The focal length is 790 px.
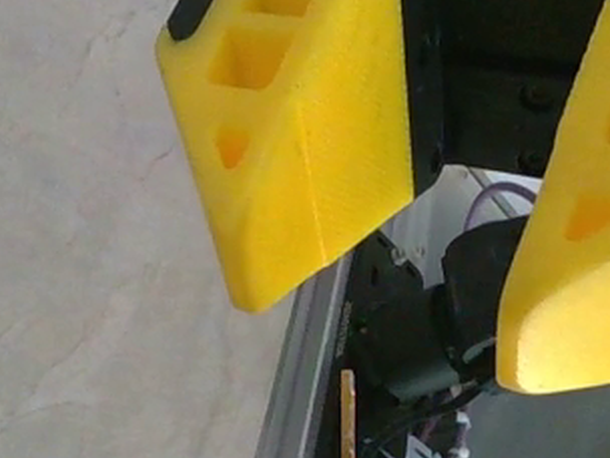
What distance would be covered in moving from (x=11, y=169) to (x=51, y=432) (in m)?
0.12

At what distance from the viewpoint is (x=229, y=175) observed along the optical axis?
0.318 feet

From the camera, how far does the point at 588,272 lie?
0.255 feet

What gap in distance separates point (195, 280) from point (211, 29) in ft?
1.05

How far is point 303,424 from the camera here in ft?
1.47

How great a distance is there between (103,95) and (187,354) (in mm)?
144

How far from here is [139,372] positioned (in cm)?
37.2

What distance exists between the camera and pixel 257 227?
9.7cm

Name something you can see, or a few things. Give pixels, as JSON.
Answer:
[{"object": "key", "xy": [348, 436]}]

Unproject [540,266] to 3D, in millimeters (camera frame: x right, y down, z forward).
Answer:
(24, 4, 79)

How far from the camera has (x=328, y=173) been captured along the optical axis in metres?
0.11

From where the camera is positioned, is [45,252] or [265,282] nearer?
[265,282]

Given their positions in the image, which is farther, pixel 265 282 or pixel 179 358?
pixel 179 358

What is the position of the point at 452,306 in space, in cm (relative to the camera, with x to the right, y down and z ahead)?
(8.6, 4.5, 45.3)

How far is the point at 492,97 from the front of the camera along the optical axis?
14.5 centimetres

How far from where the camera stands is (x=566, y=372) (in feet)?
0.28

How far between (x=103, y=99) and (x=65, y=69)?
0.02m

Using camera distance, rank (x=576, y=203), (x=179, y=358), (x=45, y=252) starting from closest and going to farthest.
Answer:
(x=576, y=203) → (x=45, y=252) → (x=179, y=358)
